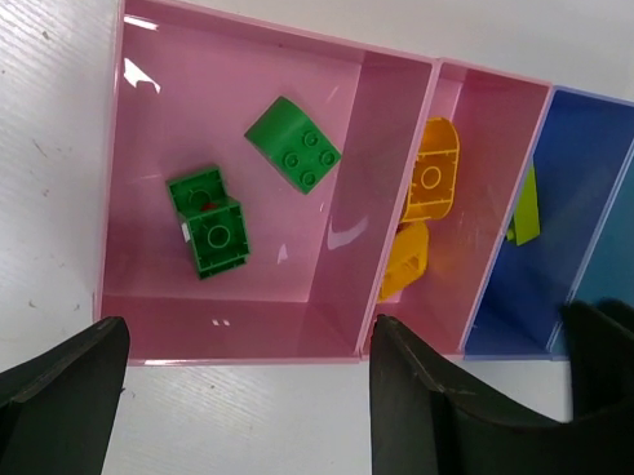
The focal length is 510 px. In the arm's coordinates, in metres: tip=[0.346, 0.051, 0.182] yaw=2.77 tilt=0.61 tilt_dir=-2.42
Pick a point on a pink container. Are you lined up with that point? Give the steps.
Pink container: pixel (200, 70)
Going straight down, the gripper lands at: (152, 210)
Gap right in the picture ~ 0.030 m
Gap up in the picture ~ 0.077 m
Picture right, in the arm's axes = (cos(yaw), sin(yaw)) = (cos(2.77), sin(2.77)) = (-0.932, 0.363)
Picture up, in the arm's axes = (-sin(yaw), cos(yaw)) = (-0.363, -0.932)
Move = gap right * picture right + gap up * picture up = 0.030 * (-0.932, 0.363) + 0.077 * (-0.363, -0.932) = (-0.056, -0.061) m
Goal = tip + move = (0.346, 0.051) + (-0.056, -0.061) = (0.290, -0.010) m
Distance to move = sqrt((-0.056)**2 + (-0.061)**2) = 0.083 m
Lined up (within 0.02 m)? 0.083 >= 0.02, so no
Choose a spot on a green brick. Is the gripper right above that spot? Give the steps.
Green brick: pixel (287, 137)
Going straight down, the gripper lands at: (152, 210)
Gap right in the picture ~ 0.075 m
Gap up in the picture ~ 0.042 m
Picture right, in the arm's axes = (cos(yaw), sin(yaw)) = (cos(2.77), sin(2.77)) = (-0.932, 0.363)
Picture up, in the arm's axes = (-sin(yaw), cos(yaw)) = (-0.363, -0.932)
Move = gap right * picture right + gap up * picture up = 0.075 * (-0.932, 0.363) + 0.042 * (-0.363, -0.932) = (-0.085, -0.012) m
Goal = tip + move = (0.346, 0.051) + (-0.085, -0.012) = (0.261, 0.039) m
Distance to move = sqrt((-0.085)**2 + (-0.012)**2) = 0.086 m
Lined up (within 0.02 m)? 0.086 >= 0.02, so no
